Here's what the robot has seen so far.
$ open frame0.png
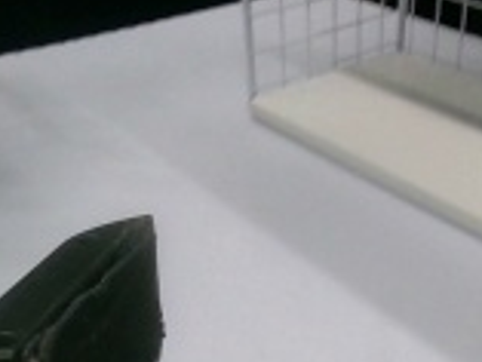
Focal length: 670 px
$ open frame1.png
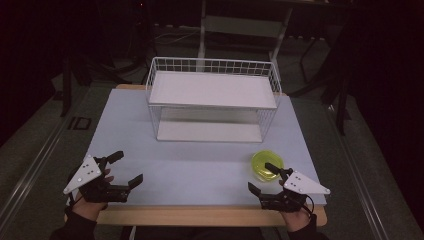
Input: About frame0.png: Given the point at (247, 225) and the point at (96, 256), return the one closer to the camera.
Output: The point at (96, 256).
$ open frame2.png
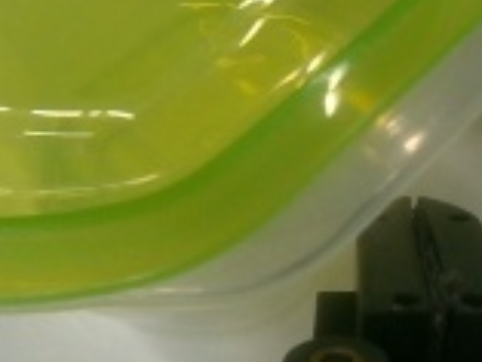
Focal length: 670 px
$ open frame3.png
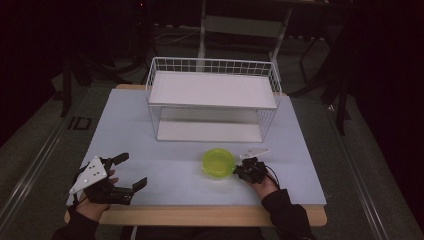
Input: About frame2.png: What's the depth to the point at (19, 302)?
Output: 0.115 m.
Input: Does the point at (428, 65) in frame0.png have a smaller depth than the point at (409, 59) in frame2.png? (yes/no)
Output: No.
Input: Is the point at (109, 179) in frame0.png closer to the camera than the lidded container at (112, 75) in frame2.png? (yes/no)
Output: No.
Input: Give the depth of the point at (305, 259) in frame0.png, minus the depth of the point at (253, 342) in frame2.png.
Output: 0.228 m.
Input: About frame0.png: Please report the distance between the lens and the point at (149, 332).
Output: 0.093 m.
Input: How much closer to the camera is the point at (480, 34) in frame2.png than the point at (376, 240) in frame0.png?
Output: 0.225 m.
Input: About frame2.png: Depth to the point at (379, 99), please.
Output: 0.111 m.
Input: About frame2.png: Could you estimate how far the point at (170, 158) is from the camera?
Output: 0.114 m.
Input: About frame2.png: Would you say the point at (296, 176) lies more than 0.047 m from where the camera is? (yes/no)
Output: Yes.
